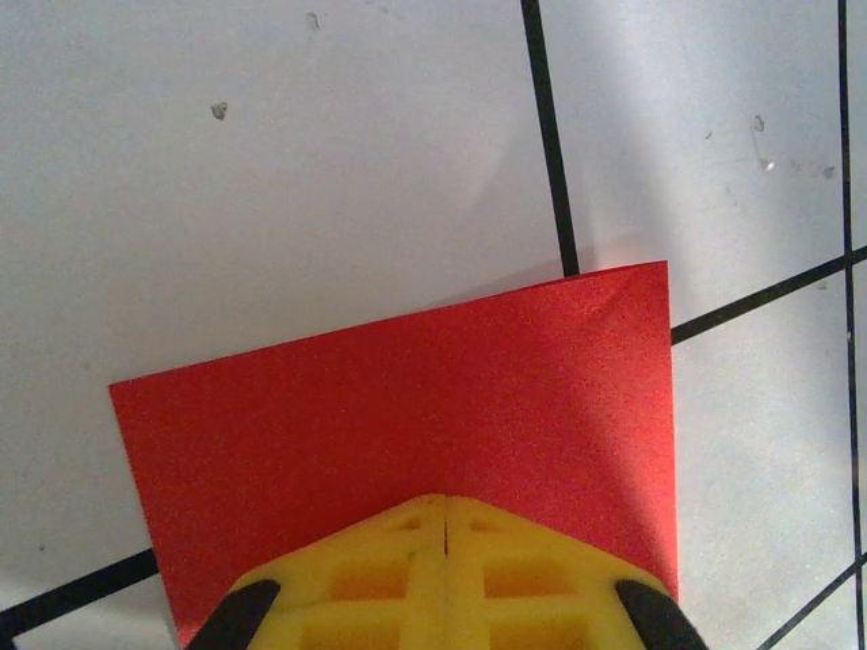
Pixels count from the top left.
> Next target the red paper sheet seen at (522, 400): what gripper-frame move gets the fingertips there? Report lengths in cm. No need to be exact. Format: JSON Positive means right and up and forward.
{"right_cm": 1, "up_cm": 2, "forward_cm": 1}
